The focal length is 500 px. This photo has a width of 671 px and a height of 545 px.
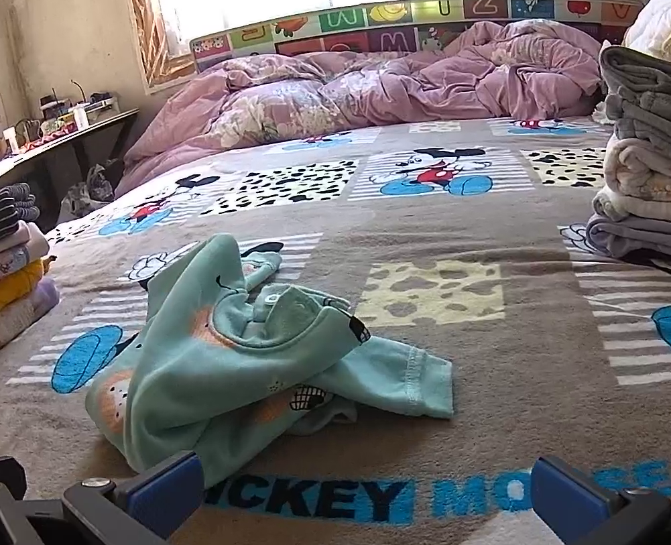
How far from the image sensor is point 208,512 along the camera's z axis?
0.279m

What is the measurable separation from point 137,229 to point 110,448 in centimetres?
64.0

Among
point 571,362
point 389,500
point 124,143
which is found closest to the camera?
point 389,500

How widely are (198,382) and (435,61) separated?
61.63 inches

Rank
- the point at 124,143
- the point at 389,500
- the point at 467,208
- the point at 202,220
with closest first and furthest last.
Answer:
the point at 389,500 < the point at 467,208 < the point at 202,220 < the point at 124,143

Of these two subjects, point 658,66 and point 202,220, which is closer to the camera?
point 658,66

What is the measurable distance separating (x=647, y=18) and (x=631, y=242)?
3.087 ft

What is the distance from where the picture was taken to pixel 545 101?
1.245 metres

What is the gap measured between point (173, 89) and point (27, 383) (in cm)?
172.1

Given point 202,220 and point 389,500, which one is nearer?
point 389,500

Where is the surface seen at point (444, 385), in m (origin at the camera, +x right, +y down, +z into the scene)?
(0.076, 0.078, 0.338)

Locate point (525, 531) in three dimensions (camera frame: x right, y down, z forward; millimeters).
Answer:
(102, 137, 228)

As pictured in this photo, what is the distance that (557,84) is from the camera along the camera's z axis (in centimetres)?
124.9

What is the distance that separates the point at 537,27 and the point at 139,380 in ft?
5.181

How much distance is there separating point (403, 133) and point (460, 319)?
951 mm

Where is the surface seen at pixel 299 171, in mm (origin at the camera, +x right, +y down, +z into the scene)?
(-80, -221, 1075)

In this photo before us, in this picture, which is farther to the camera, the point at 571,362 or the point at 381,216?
the point at 381,216

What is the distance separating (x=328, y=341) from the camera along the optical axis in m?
0.303

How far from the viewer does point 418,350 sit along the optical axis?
367 mm

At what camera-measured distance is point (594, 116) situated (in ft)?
3.913

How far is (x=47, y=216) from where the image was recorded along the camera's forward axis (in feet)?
6.805

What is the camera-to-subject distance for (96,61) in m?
1.891

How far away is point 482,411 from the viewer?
0.323 meters
